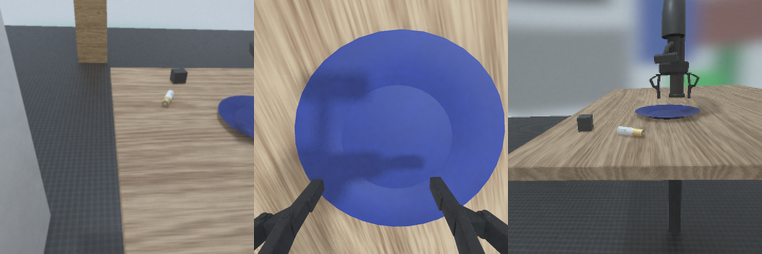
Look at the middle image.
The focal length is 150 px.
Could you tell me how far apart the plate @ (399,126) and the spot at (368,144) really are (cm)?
4.3 centimeters
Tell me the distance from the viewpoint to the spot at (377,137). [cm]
18.2 centimeters
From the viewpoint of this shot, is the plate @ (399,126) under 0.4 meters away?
yes
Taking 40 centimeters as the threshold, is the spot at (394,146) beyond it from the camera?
no
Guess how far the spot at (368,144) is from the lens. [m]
0.185 meters
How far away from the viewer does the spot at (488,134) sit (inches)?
6.5 inches
